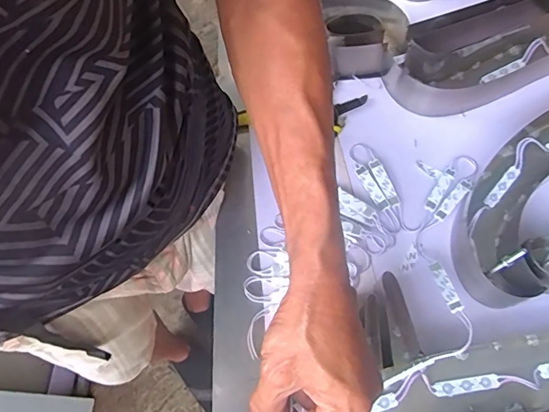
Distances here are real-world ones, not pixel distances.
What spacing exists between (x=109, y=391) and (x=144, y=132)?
1095 millimetres

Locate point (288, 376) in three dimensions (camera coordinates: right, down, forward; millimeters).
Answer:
(9, 106, 288)

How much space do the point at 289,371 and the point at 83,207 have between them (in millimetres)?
162

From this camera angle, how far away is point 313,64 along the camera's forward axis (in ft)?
1.027

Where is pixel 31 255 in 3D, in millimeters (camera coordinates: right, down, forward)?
(-149, 30, 286)

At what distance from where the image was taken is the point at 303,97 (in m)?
0.308

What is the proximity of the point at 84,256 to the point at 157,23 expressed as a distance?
0.155 m

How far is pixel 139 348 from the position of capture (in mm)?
748

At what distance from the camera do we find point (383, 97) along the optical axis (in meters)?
0.567

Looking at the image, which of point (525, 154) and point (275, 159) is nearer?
point (275, 159)

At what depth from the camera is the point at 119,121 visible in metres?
0.281

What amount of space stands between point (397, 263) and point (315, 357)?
0.223 meters

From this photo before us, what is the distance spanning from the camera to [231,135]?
491 mm

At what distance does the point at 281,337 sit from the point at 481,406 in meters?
0.240

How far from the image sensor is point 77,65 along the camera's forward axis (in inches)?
9.28

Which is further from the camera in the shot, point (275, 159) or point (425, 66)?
point (425, 66)

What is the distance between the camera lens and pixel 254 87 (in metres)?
0.327

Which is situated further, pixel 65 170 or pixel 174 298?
pixel 174 298

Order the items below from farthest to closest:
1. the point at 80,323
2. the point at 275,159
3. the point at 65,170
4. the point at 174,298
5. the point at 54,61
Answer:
the point at 174,298 → the point at 80,323 → the point at 275,159 → the point at 65,170 → the point at 54,61

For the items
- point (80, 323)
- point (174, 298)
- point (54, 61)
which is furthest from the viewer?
point (174, 298)

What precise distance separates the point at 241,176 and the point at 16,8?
41.6 centimetres

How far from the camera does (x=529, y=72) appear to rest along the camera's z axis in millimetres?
561

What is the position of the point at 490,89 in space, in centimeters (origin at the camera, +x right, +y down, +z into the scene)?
(26.1, -14.1, 55.3)
